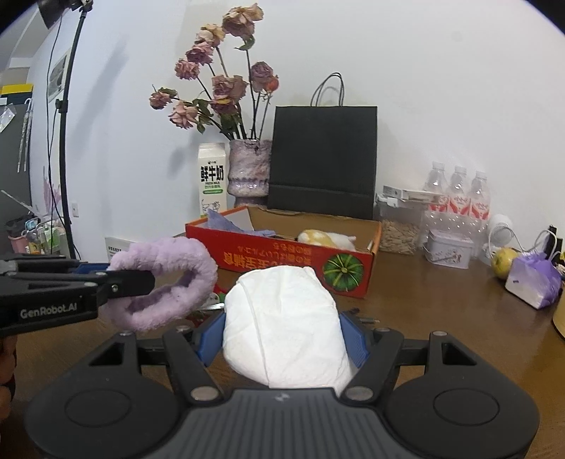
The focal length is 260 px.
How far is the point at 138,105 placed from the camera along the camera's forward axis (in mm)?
820

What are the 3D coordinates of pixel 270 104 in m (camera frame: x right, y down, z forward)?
(-0.038, -0.426, 0.658)

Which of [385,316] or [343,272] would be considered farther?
[343,272]

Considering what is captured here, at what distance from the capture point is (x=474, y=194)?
0.511m

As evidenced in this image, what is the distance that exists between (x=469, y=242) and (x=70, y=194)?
1.879 meters

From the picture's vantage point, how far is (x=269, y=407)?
2.02 inches

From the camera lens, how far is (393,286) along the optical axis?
40.4cm

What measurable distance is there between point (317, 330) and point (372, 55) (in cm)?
71.4

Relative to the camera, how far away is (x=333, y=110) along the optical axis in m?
0.514

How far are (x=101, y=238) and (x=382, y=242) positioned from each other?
52.31 inches

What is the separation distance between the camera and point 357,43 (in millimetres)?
513

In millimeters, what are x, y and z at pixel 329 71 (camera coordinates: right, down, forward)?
(123, -489, 571)

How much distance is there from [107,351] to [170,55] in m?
1.071

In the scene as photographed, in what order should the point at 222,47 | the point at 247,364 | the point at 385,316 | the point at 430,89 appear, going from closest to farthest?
1. the point at 247,364
2. the point at 385,316
3. the point at 430,89
4. the point at 222,47

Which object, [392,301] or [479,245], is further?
[479,245]

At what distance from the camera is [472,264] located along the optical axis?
50.6 cm

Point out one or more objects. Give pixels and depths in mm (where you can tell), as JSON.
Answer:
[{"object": "purple cloth", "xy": [228, 225]}, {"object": "yellow-white plush", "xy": [325, 238], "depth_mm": 452}, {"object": "red box", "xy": [275, 254], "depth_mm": 392}]

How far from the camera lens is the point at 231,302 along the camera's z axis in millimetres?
147
